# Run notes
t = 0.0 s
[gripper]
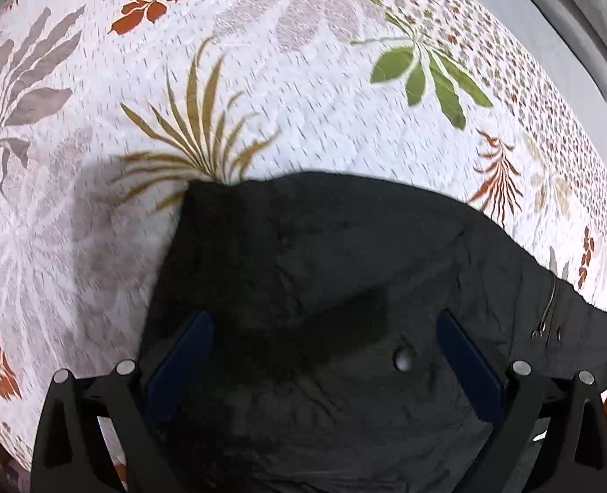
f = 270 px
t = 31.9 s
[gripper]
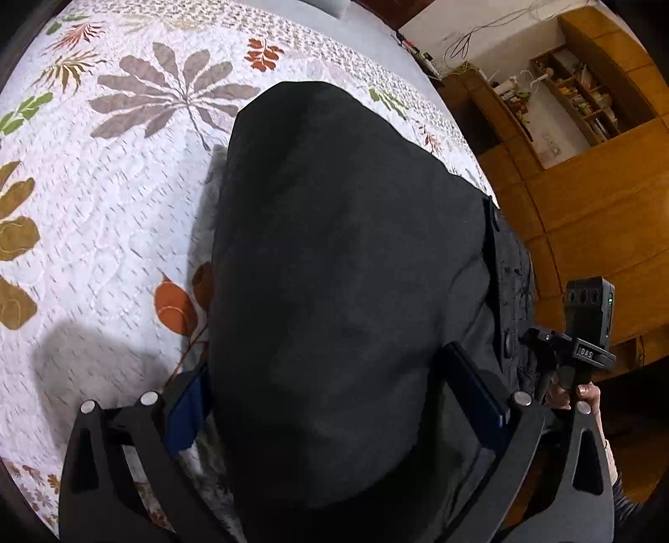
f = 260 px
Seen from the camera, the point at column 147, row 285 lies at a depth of 10.2 centimeters.
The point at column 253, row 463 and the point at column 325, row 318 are 6.2 centimeters apart.
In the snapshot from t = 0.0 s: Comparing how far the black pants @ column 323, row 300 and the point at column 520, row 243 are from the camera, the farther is the point at column 520, row 243.
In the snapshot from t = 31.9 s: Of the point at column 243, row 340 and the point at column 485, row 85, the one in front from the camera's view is the point at column 243, row 340.
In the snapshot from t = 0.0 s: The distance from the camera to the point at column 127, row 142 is 11.9 centimeters.
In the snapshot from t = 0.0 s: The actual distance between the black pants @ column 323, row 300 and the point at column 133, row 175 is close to 11.9 centimeters.
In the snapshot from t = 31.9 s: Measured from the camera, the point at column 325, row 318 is 8.4 centimeters away.
